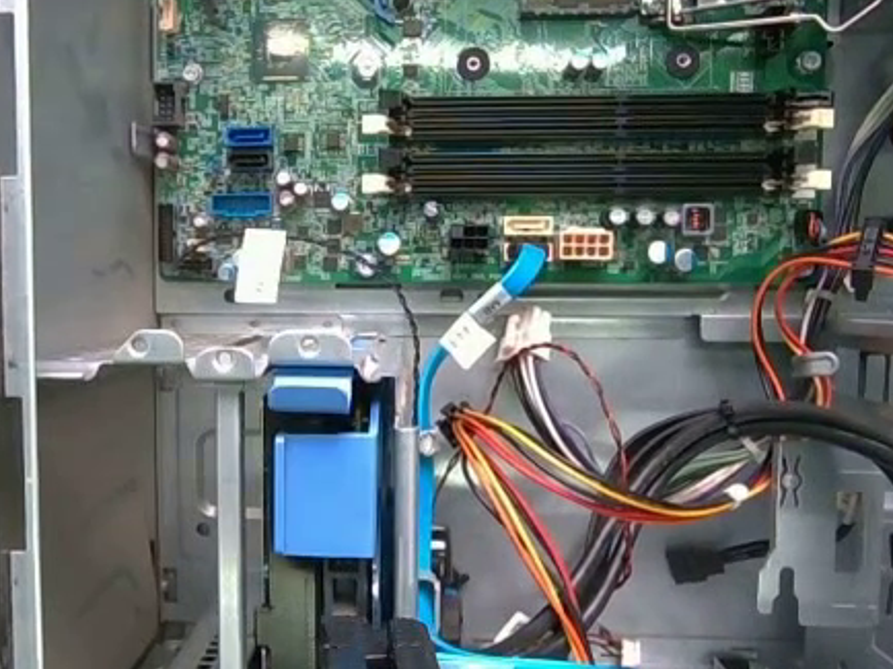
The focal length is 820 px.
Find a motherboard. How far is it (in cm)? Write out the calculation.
Pixel: (431, 64)
Edges: (157, 58), (826, 58)
Span in the image = 826 − 157 = 669 px
Physical span ≈ 24.3 cm
Depth = focal length × physical span ÷ span in the image = 820 × 24.3 ÷ 669 = 29.8 cm
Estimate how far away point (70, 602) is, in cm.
23.5
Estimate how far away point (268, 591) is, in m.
0.177
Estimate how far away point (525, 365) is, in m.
0.297
